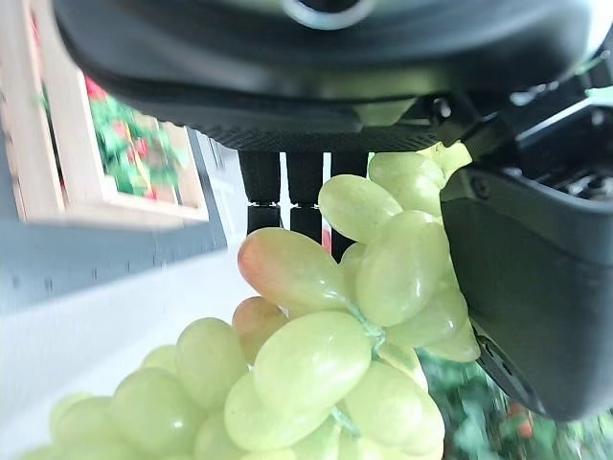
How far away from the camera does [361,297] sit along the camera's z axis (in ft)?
0.24

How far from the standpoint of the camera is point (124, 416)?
0.07m

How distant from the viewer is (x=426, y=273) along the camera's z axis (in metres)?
0.07

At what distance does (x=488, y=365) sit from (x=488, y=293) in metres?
0.03

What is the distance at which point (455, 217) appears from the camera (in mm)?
68

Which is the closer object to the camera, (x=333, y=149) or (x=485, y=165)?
(x=485, y=165)

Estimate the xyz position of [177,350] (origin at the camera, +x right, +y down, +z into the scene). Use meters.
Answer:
(-0.039, 0.030, 0.078)

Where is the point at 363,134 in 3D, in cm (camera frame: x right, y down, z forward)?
(1.0, -2.7, 7.3)

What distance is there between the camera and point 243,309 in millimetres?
86

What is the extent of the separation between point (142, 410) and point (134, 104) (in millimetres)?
68

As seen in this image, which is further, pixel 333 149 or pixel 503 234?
pixel 333 149

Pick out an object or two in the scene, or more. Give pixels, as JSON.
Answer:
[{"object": "grapes", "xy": [326, 355]}]

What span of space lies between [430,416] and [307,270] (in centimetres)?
5.0

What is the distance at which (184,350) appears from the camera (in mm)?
75

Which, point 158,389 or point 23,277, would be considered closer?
point 158,389

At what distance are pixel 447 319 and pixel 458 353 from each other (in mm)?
15

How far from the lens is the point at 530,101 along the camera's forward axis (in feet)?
0.17

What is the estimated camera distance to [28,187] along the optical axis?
0.39 meters
